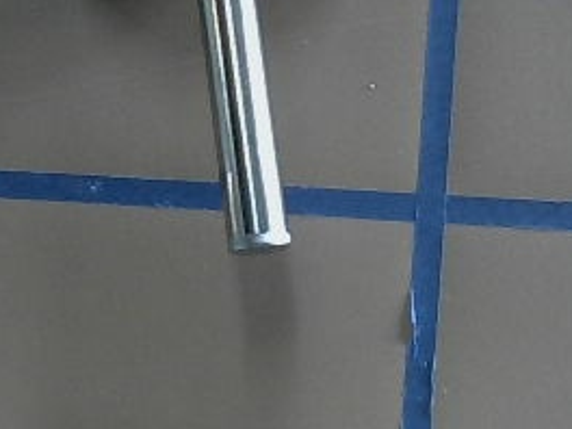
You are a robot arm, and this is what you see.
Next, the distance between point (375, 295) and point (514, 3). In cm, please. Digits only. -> 11.1
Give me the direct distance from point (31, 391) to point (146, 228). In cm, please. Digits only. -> 7.1
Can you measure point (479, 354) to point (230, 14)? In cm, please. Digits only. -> 14.2
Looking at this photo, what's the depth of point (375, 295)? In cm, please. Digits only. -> 34.5
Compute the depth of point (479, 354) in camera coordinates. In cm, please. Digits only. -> 34.1
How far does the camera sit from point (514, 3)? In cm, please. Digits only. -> 34.3
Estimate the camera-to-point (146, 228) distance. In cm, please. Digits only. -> 35.4
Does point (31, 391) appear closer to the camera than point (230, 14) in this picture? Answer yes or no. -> no
